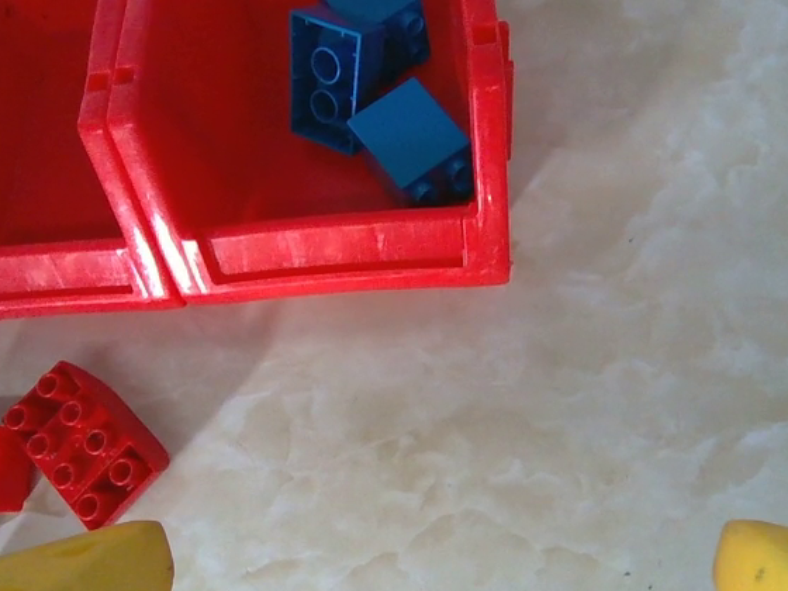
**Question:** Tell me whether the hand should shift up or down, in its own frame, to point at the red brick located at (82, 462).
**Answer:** down

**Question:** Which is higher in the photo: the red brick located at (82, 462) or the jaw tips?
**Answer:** the red brick located at (82, 462)

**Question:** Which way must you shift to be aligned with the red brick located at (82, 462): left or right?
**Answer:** left

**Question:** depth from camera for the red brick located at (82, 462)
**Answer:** 0.202 m

